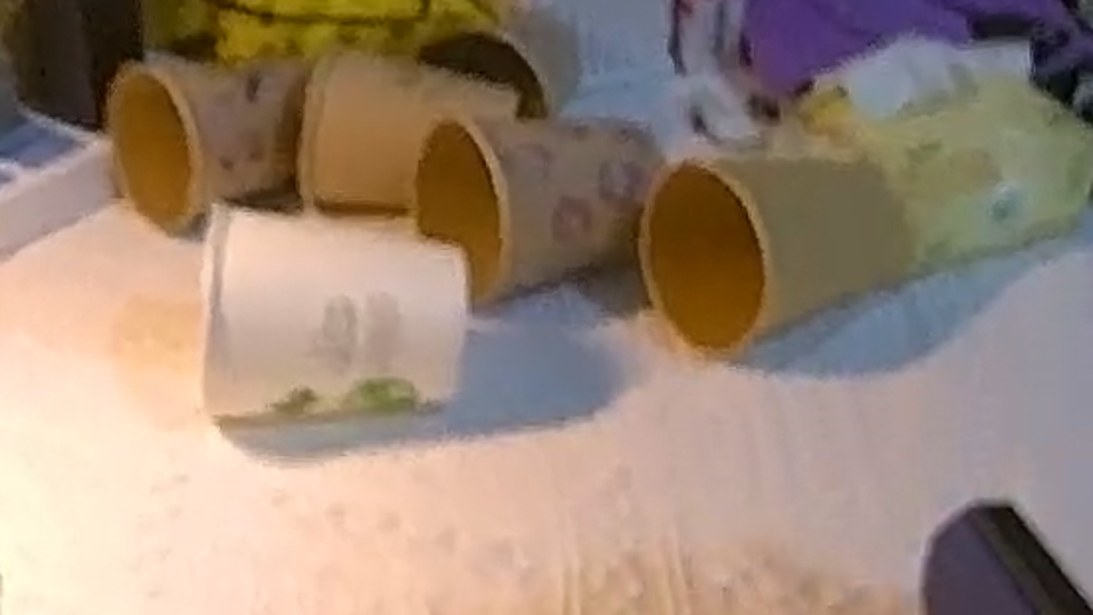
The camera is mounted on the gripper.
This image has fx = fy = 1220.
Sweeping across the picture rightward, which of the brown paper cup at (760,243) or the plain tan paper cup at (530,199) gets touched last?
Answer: the brown paper cup
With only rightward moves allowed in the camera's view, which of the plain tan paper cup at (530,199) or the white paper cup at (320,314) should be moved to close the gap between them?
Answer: the white paper cup
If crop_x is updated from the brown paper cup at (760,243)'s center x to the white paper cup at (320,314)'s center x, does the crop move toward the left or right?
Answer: left
